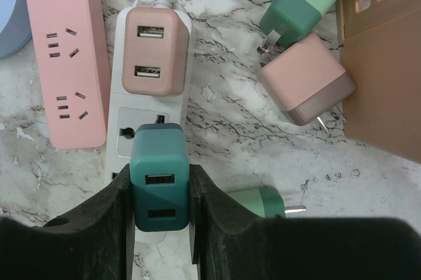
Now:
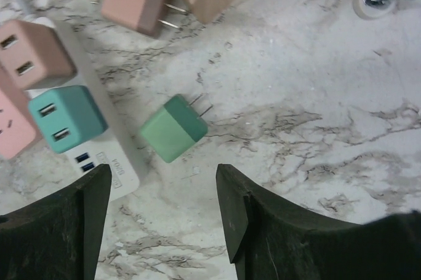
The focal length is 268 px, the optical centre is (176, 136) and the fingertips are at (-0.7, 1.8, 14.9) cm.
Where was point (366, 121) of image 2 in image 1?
out of view
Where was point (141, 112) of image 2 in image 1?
[224, 181]
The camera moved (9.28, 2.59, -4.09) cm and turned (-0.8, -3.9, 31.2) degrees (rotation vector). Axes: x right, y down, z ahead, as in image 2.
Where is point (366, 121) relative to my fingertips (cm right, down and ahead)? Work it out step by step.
Same point in image 1: out of view, so can't triangulate
Depth by eye ≈ 22.7 cm
Right of the camera ≈ 16.3 cm
Down from the camera ≈ -1.3 cm
From the fingertips = (right, down, depth) − fingertips = (16.3, -1.3, 22.7) − (-0.7, 1.8, 14.9) = (17.0, -3.1, 7.8) cm
Between the fingers? no
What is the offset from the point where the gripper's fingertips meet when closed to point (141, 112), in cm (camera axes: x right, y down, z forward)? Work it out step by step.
Same point in image 1: (224, 181)
Lens distortion: small
Without the rotation = (224, 181) rotated by (0.8, 3.9, -31.2) degrees = (258, 141)
Shift in x = 258 − 141 = 117 px
Pixels from centre = 258 − 176 = 82 px
Depth = (focal length × move right − pixels from centre × move ahead) ÷ shift = (268 × 9.28 − 82 × (-4.09)) ÷ 117 = (2487.04 − (-335.38)) ÷ 117 = 2822.42 ÷ 117 = 24.1 cm
Right of the camera = (x − centre x) × depth ÷ focal length = (141 − 176) × 24.1 ÷ 268 = -3.1 cm
Down from the camera = (y − centre y) × depth ÷ focal length = (112 − 136) × 24.1 ÷ 268 = -2.2 cm
From the fingertips = (right, down, depth) − fingertips = (-3.1, -2.2, 24.1) − (-0.7, 1.8, 14.9) = (-2.4, -4.0, 9.2) cm
Between the fingers? no
